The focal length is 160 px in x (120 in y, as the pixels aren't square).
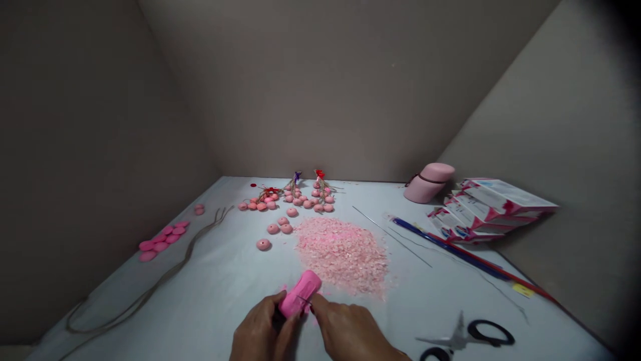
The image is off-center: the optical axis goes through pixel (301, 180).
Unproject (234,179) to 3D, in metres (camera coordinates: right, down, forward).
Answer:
(-0.265, -0.007, 0.618)

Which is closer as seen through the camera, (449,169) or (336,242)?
(336,242)

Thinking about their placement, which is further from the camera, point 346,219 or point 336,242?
point 346,219

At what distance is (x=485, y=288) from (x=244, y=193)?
0.62 meters

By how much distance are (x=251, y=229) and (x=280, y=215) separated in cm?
9.0

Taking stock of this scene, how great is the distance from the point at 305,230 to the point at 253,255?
5.34 inches

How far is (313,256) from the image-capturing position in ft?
1.08

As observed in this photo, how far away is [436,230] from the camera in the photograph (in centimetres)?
40.7

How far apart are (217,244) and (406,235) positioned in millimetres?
456

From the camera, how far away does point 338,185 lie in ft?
1.94

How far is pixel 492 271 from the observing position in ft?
1.03

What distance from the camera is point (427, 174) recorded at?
17.73 inches

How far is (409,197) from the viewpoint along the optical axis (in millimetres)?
515

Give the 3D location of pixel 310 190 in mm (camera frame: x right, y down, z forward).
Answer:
(31, 47, 558)

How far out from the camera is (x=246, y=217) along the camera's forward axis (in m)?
0.44

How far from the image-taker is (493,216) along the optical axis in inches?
11.87

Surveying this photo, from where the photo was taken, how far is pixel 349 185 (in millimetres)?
594

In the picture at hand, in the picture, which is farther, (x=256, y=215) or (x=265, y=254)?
(x=256, y=215)

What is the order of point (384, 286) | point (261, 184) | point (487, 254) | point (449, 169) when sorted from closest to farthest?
point (384, 286) < point (487, 254) < point (449, 169) < point (261, 184)

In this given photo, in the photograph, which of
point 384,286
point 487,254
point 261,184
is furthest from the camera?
point 261,184

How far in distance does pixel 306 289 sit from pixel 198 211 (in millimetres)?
382

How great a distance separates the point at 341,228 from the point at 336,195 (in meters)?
0.17

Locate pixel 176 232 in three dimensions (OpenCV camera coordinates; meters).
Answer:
(-0.307, 0.168, 0.384)
